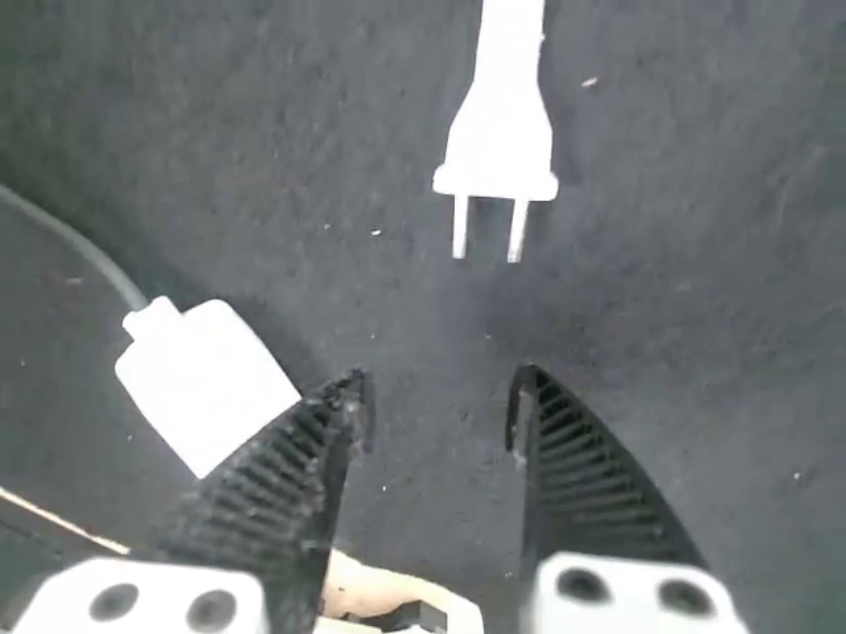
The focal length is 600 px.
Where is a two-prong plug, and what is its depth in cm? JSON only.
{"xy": [501, 132], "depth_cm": 12.1}
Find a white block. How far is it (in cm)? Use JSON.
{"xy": [205, 383], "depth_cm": 14.7}
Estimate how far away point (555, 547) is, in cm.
8.4
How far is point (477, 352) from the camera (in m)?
0.153
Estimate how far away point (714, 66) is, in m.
0.117
